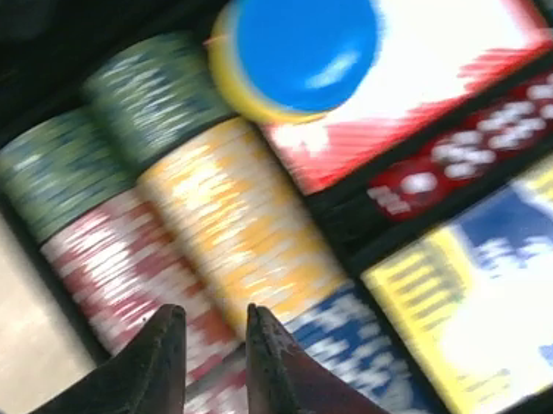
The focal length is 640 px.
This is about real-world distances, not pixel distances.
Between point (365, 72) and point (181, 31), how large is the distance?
6.2 cm

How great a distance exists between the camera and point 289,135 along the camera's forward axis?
0.222m

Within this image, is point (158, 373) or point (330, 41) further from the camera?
point (330, 41)

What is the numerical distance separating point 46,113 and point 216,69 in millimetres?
60

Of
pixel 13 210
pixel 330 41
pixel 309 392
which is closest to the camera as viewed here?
pixel 309 392

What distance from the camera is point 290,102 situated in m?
0.209

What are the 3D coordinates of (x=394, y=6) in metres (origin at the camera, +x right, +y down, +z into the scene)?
(0.039, -0.066, 0.216)

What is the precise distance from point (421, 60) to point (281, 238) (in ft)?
0.247

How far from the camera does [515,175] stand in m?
0.219

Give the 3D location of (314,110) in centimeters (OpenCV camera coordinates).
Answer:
(1.2, -3.1, 21.0)

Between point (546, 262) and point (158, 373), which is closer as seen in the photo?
point (158, 373)

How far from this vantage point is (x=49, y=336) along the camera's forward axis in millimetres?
265

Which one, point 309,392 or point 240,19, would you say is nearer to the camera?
point 309,392

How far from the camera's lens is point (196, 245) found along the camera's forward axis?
21.4 centimetres

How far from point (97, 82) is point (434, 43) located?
113mm

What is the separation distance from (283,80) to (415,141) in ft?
0.165

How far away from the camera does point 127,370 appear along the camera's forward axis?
99mm

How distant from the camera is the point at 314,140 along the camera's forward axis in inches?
8.73

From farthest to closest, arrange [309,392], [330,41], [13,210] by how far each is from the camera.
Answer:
[13,210] → [330,41] → [309,392]

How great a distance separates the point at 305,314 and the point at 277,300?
0.033 ft

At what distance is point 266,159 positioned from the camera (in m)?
0.219

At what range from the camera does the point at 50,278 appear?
8.99 inches

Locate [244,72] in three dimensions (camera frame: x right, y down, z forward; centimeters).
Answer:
(-1.1, -4.4, 20.9)
